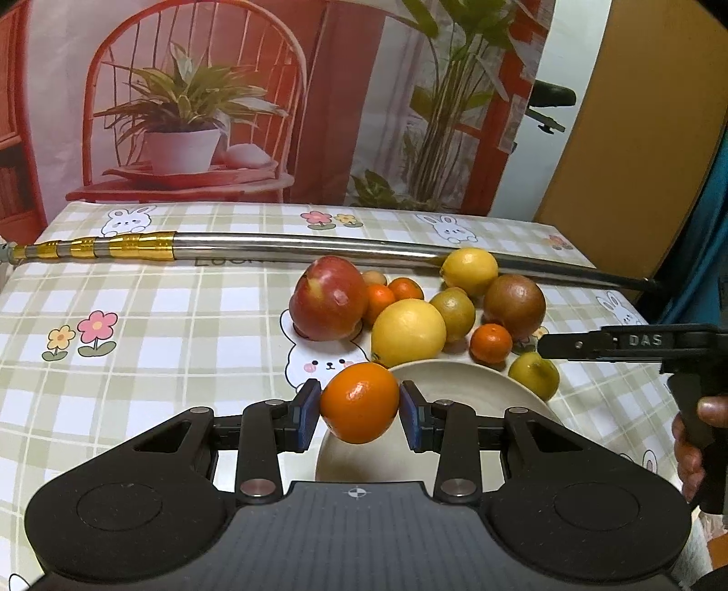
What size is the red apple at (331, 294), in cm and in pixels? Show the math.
True size ≈ 6.9 cm
Edge pixels: (313, 340), (346, 260)
Apparent size = sqrt((346 - 313)^2 + (340 - 260)^2) = 87 px
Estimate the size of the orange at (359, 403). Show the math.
True size ≈ 3.6 cm
Edge pixels: (328, 427), (394, 377)
Apparent size = sqrt((394 - 328)^2 + (427 - 377)^2) = 83 px
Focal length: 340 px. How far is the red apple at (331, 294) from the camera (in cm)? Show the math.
Distance from the camera = focal length * true size / apparent size = 340 * 6.9 / 87 = 27.0 cm
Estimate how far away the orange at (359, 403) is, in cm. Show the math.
Distance from the camera = focal length * true size / apparent size = 340 * 3.6 / 83 = 14.7 cm
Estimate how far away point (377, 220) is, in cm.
46.4
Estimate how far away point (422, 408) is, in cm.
11.3
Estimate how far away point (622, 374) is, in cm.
32.0
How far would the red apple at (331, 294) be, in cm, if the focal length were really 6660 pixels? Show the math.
Distance from the camera = focal length * true size / apparent size = 6660 * 6.9 / 87 = 528.2 cm
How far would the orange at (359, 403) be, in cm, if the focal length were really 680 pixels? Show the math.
Distance from the camera = focal length * true size / apparent size = 680 * 3.6 / 83 = 29.5 cm
